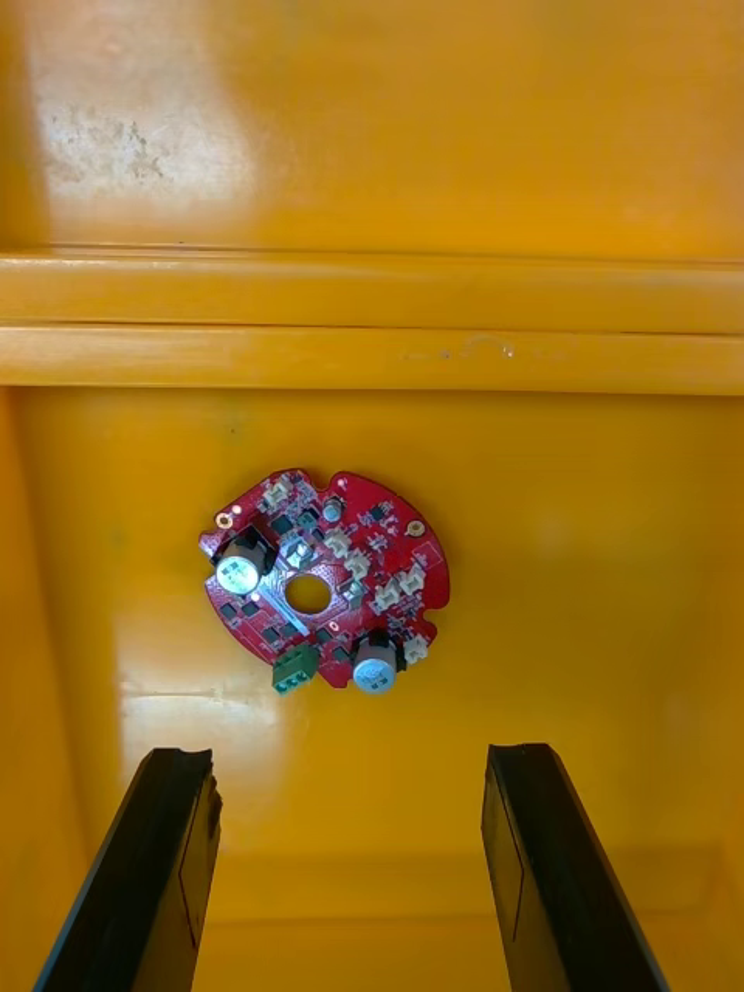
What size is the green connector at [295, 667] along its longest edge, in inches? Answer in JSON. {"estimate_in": 0.8}
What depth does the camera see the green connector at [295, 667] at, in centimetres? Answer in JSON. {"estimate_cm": 23.1}
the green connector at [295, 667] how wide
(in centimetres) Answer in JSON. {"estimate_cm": 1.4}
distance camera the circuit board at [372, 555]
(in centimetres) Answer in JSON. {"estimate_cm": 22.1}
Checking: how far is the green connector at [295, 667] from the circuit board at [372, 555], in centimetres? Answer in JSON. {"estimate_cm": 5.3}
